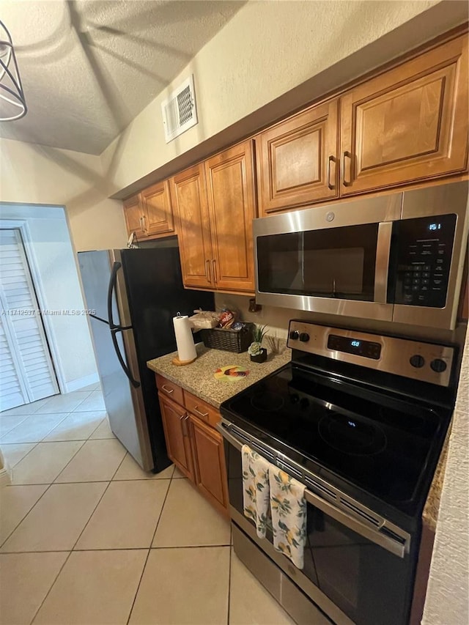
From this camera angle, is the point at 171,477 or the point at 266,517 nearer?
the point at 266,517

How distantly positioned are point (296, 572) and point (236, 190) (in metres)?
1.72

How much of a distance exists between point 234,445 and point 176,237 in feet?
5.10

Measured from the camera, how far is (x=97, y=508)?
181 cm

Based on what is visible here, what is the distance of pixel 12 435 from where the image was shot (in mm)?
2705

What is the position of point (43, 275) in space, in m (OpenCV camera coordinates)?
(-2.34, -0.46, 3.27)

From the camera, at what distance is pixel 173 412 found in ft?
5.75

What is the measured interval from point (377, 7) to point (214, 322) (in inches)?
61.1

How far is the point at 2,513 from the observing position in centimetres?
183

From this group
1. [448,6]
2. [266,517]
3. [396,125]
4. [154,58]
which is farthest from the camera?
[154,58]

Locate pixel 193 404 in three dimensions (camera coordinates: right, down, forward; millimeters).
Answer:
(-230, 519, 1509)

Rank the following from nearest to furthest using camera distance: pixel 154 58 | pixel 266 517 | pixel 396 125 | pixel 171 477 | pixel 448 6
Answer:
pixel 448 6 → pixel 396 125 → pixel 266 517 → pixel 154 58 → pixel 171 477

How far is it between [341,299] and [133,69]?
4.96 feet

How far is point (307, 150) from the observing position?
42.1 inches

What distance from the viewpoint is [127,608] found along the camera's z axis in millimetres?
1278

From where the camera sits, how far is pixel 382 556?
2.48 ft

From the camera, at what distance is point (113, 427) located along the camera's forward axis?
7.89 ft

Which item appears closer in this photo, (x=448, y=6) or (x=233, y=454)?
(x=448, y=6)

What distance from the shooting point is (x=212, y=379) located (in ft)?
4.91

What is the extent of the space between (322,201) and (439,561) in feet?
3.56

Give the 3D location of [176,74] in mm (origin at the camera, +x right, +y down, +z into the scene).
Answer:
(-301, -1245, 1393)

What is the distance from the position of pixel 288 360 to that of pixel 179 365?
0.69 m
